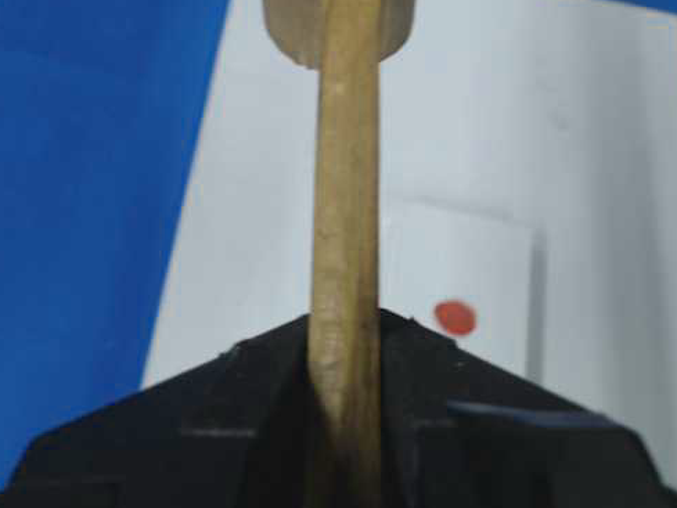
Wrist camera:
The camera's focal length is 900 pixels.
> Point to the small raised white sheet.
(470, 281)
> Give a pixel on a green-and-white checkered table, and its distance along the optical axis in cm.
I don't see a green-and-white checkered table.
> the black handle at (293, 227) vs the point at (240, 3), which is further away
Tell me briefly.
This photo doesn't show any black handle.
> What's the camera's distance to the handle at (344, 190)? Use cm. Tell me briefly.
Depth: 13.4 cm.
